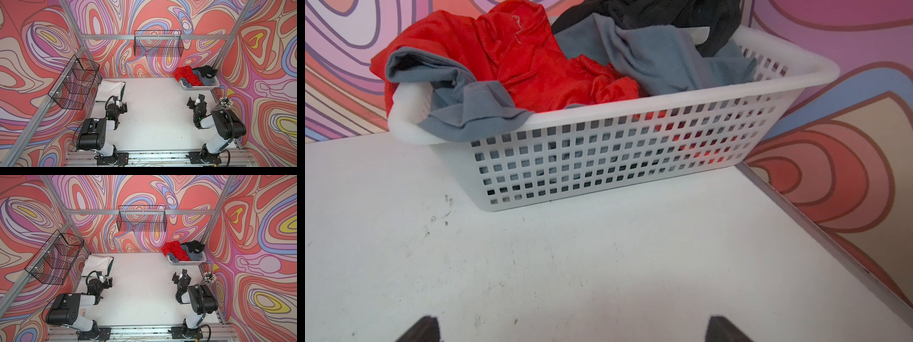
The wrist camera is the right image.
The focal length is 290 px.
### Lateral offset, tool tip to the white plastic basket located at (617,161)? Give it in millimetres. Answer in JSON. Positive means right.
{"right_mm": 44}

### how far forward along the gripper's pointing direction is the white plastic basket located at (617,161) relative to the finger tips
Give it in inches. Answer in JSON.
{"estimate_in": 6.3}

